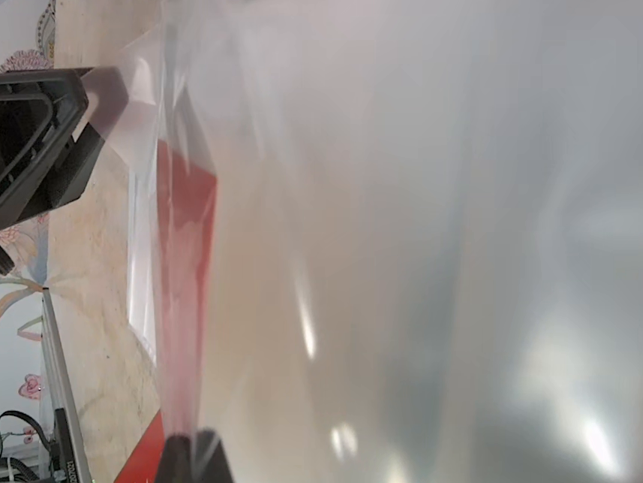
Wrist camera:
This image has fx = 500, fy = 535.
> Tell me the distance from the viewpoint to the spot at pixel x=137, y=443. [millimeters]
284 millimeters
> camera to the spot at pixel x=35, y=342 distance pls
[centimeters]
71.4 centimeters
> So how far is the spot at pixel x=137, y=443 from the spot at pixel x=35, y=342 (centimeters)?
54.6 centimeters
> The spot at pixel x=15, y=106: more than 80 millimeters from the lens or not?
yes
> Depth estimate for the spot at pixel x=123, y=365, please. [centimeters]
30.7 centimeters
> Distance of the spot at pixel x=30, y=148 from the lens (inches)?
6.5 inches
